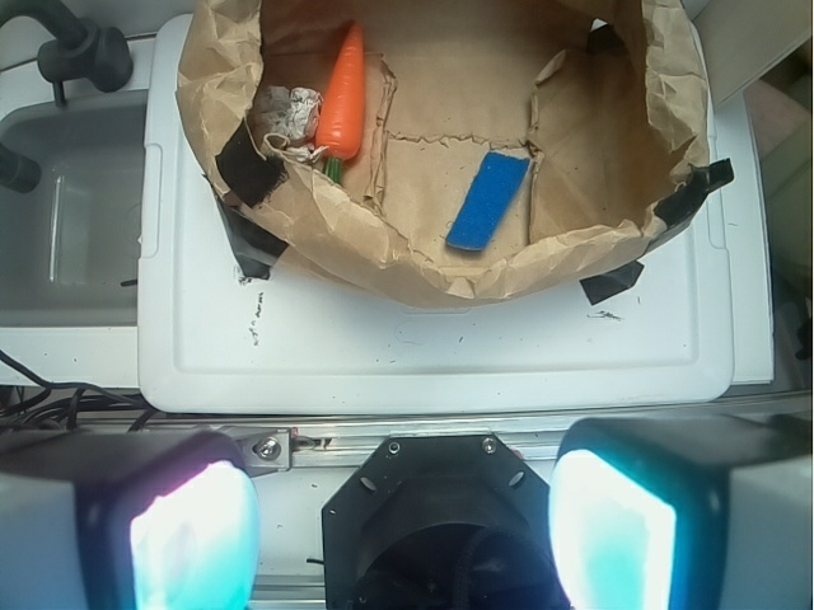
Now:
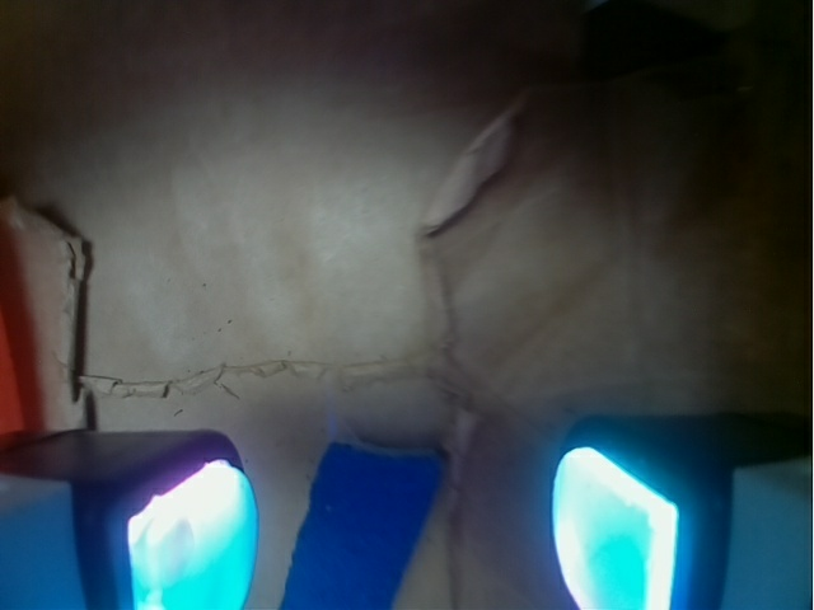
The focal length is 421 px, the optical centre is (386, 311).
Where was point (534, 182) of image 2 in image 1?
[568, 82]
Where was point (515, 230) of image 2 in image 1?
[560, 98]
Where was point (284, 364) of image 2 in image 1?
[469, 136]
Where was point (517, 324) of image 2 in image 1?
[558, 131]
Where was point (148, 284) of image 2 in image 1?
[418, 99]
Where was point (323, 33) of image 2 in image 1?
[502, 25]
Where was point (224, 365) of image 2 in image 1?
[444, 134]
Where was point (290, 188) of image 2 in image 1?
[480, 74]
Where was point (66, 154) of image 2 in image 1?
[393, 46]
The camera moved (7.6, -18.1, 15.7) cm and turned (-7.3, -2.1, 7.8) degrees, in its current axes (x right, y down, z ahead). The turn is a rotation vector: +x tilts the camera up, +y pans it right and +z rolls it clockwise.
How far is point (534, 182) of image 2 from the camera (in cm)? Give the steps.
Same point in image 1: (568, 82)
Lens distortion: too large to triangulate
Depth by eye: about 10.0 cm
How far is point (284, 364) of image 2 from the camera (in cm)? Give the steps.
Same point in image 1: (469, 136)
Lens distortion: small
With the camera's turn undone = (469, 136) rotated by (7.3, 2.1, -7.8) degrees = (461, 56)
Parallax in y = 56 - 364 = -308 px
Pixels from centre = 56 - 311 = -255 px
Depth = (focal length * move down - pixels from centre * move ahead) / parallax = (421 * (-18.1) - (-255) * 15.7) / (-308) = (-7620.1 - (-4003.5)) / (-308) = -3616.6 / (-308) = 11.7 cm
